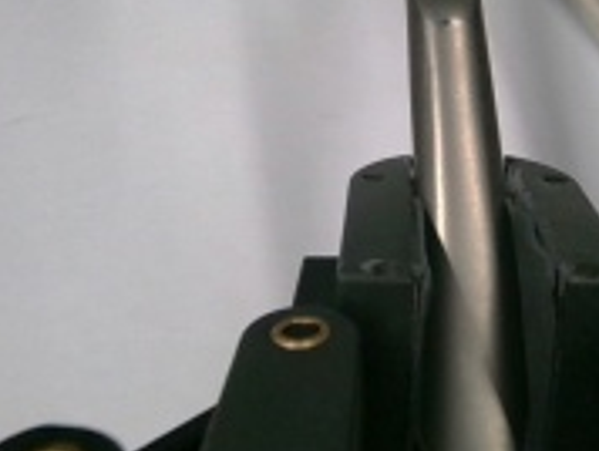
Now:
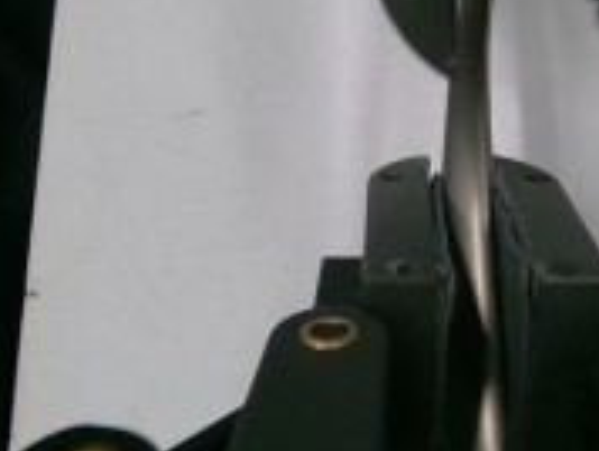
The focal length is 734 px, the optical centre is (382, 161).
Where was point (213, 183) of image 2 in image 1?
[39, 142]
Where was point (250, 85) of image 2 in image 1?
[62, 76]
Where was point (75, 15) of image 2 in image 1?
out of view
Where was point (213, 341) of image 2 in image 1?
[46, 242]
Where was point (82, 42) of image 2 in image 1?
out of view
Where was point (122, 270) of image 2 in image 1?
out of view
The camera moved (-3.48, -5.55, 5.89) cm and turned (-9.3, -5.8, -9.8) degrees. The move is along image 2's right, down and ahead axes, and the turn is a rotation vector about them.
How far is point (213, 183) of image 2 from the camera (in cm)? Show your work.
In image 1: (39, 142)
Lens distortion: small
Without the rotation = (39, 142) rotated by (9.3, 5.8, 9.8) degrees = (137, -26)
Disparity in y = -26 − 183 = -209 px
Pixels from centre = -26 − 161 = -187 px
Depth = (focal length × move down − pixels from centre × move ahead) ÷ disparity = (734 × (-5.55) − (-187) × 5.89) ÷ (-209) = (-4073.7 − (-1101.43)) ÷ (-209) = -2972.27 ÷ (-209) = 14.2 cm
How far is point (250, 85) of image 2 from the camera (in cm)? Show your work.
In image 1: (62, 76)
Lens distortion: small
Without the rotation = (62, 76) rotated by (9.3, 5.8, 9.8) degrees = (166, -90)
Disparity in y = -90 − 85 = -175 px
Pixels from centre = -90 − 161 = -251 px
Depth = (focal length × move down − pixels from centre × move ahead) ÷ disparity = (734 × (-5.55) − (-251) × 5.89) ÷ (-175) = (-4073.7 − (-1478.39)) ÷ (-175) = -2595.31 ÷ (-175) = 14.8 cm
